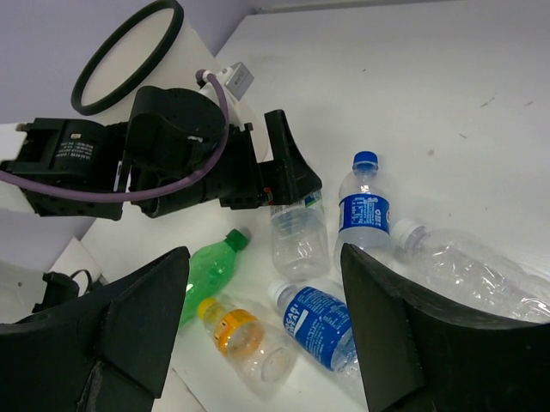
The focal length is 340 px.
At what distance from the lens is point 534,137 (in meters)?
0.369

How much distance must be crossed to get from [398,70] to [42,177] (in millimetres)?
486

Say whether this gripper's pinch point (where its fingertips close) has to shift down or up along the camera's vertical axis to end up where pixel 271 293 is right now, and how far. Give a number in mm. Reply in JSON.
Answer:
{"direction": "down", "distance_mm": 79}

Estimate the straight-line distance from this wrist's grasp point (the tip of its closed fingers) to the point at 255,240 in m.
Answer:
0.355

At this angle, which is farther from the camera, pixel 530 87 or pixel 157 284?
pixel 530 87

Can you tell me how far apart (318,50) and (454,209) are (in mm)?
417

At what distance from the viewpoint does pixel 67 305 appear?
8.5 centimetres

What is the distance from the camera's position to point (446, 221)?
1.231 feet

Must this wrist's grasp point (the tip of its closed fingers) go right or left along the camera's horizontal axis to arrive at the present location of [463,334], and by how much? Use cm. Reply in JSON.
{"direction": "right", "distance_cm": 3.4}

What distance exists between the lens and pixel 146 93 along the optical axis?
25.6 cm

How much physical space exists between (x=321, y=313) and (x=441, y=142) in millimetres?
263

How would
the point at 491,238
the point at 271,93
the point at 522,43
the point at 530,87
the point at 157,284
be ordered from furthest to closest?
the point at 271,93, the point at 522,43, the point at 530,87, the point at 491,238, the point at 157,284

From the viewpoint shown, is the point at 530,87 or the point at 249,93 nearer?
the point at 530,87

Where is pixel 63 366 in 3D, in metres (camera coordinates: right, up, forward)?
(-0.040, -0.030, 0.063)

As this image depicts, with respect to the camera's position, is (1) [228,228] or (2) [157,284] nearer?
(2) [157,284]

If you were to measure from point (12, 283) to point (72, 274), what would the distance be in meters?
0.280

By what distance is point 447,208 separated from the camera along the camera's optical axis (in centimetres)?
38.2

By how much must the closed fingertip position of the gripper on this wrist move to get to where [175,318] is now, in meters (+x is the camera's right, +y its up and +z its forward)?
(-0.033, -0.023, -0.021)

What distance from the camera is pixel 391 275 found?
10.5cm

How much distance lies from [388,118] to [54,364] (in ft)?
1.617

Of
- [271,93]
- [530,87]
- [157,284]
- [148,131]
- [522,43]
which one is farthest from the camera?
[271,93]

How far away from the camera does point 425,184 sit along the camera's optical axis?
40.7 centimetres

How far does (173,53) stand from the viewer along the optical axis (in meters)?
0.394

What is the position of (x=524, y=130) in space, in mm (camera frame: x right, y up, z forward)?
(280, 89, 379)

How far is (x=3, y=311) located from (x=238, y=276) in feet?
0.989

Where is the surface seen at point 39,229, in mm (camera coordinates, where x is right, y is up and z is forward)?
(-513, -46, 728)

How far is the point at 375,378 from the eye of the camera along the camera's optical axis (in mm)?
101
